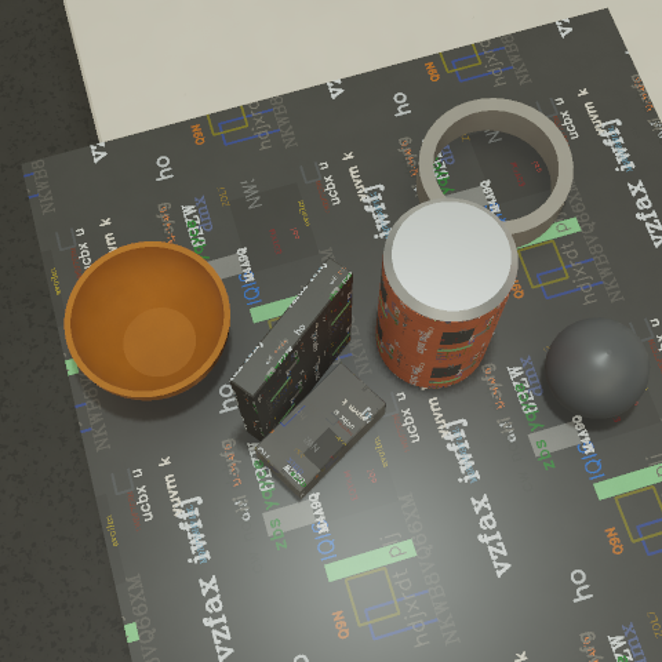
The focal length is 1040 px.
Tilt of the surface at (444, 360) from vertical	0°
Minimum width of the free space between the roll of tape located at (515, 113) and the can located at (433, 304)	3.1cm
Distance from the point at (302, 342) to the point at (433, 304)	7.0cm
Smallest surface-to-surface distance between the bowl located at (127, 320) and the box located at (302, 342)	2.9cm
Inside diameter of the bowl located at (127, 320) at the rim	8.6cm
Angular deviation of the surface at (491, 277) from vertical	90°
